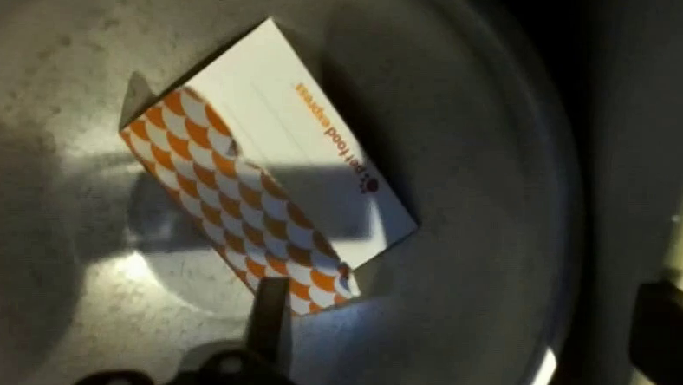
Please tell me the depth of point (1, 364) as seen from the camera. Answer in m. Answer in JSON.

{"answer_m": 0.189}

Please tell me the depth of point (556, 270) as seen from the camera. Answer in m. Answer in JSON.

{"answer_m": 0.183}

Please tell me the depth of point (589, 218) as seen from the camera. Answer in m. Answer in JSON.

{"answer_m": 0.183}

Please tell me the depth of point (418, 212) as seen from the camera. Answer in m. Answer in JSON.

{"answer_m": 0.226}

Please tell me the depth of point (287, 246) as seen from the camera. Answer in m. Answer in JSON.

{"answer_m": 0.228}

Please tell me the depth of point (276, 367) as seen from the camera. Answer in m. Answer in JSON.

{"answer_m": 0.125}

